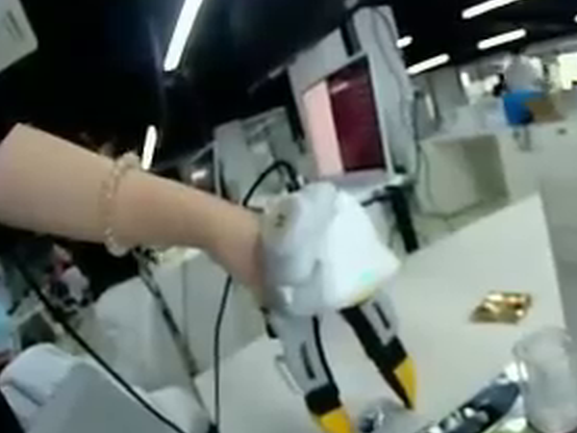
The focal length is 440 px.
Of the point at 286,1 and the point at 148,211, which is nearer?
the point at 148,211

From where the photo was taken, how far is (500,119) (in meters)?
2.901

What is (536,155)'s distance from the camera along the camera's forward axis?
2.503m

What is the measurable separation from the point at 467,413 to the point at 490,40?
5.404 meters

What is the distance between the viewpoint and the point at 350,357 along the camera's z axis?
475 mm

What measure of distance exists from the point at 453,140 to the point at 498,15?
2435 millimetres

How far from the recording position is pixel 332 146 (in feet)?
3.109

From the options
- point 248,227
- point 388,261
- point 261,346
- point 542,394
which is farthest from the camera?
point 261,346

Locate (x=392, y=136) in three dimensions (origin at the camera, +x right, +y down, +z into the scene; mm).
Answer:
(175, -144, 759)

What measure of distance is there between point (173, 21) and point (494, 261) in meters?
3.382

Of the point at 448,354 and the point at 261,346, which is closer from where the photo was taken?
the point at 448,354

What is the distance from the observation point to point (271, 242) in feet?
0.827

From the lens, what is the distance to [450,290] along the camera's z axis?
0.540 metres

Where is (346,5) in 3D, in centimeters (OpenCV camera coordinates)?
(5.7, -32.1, 61.3)

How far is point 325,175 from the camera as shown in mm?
1019

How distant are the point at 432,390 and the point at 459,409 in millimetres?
47

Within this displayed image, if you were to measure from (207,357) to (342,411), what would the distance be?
1730mm

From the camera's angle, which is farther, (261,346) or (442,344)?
(261,346)

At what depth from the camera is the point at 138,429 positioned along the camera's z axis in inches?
12.75

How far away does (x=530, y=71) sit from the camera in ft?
11.154

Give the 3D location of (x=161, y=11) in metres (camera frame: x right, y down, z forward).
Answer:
(-1.130, -1.606, 3.115)

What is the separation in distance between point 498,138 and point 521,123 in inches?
7.70

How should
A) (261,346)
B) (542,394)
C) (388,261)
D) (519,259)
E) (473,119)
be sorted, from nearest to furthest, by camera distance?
1. (542,394)
2. (388,261)
3. (519,259)
4. (261,346)
5. (473,119)
